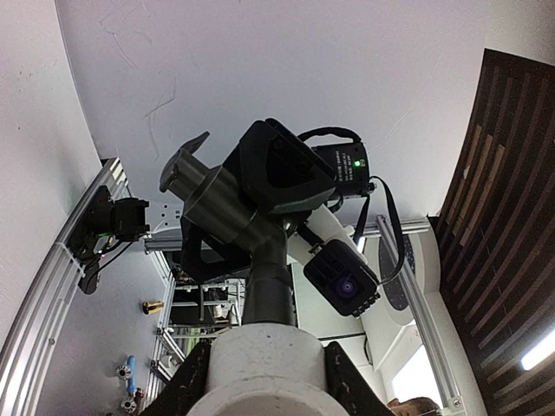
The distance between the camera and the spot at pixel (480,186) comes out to 188.4 cm.
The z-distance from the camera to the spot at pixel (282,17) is 50.5 cm.
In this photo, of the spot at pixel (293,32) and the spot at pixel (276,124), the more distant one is the spot at pixel (293,32).
